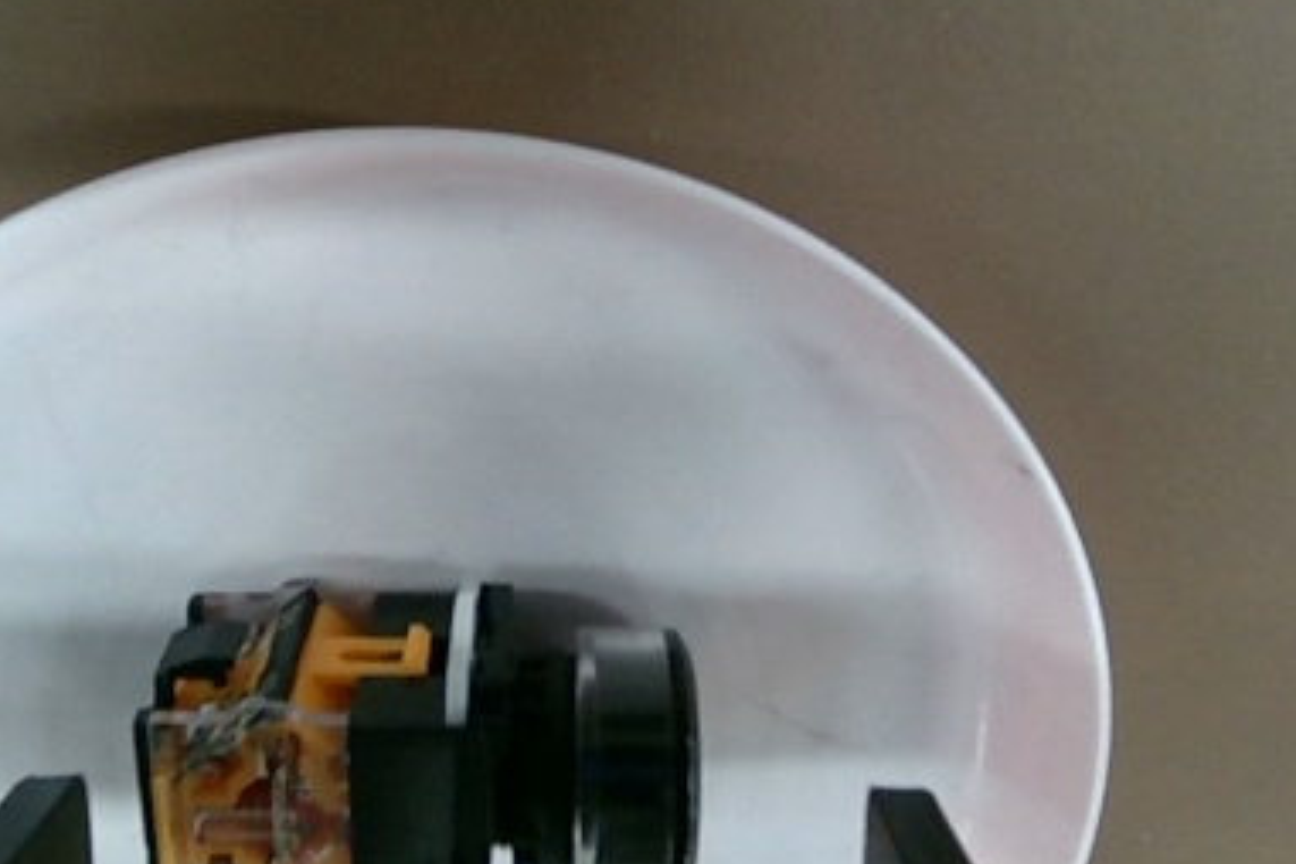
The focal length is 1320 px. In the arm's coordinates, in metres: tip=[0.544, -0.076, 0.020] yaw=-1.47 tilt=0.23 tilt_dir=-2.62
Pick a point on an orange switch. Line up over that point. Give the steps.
Orange switch: pixel (416, 753)
Going straight down, the gripper lands at: (489, 818)
Offset right in the picture ≈ -0.009 m
Offset up in the picture ≈ 0.015 m
Picture right, in the arm's axes = (cos(yaw), sin(yaw)) = (cos(-1.47), sin(-1.47)) = (0.101, -0.995)
Picture up, in the arm's axes = (-sin(yaw), cos(yaw)) = (0.995, 0.101)
Move = offset right × picture right + offset up × picture up = -0.009 × (0.101, -0.995) + 0.015 × (0.995, 0.101) = (0.014, 0.010) m
Goal = tip + move = (0.544, -0.076) + (0.014, 0.010) = (0.558, -0.066) m
Length of the move = √(0.014² + 0.010²) = 0.017 m
Lined up to begin with (within 0.02 m)? 0.017 < 0.02, so yes
